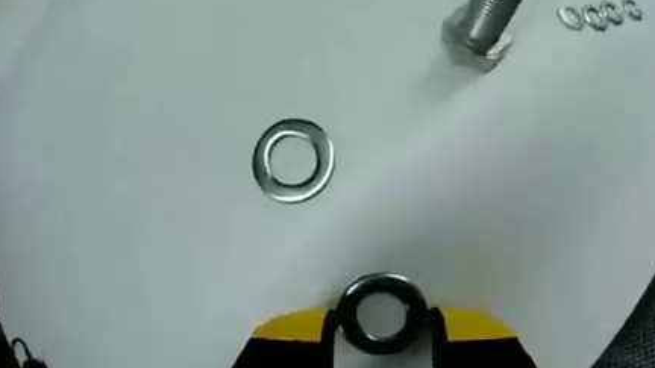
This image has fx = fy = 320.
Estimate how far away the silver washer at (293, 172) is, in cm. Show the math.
True span: about 3.6 cm
Endpoints: (293, 120), (293, 202)
Apparent span = 202 - 120 = 82 px
Depth = focal length * true span / apparent span = 320 * 3.6 / 82 = 14.0 cm
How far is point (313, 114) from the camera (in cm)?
13.8
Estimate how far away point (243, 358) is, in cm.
7.0
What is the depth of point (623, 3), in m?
0.152
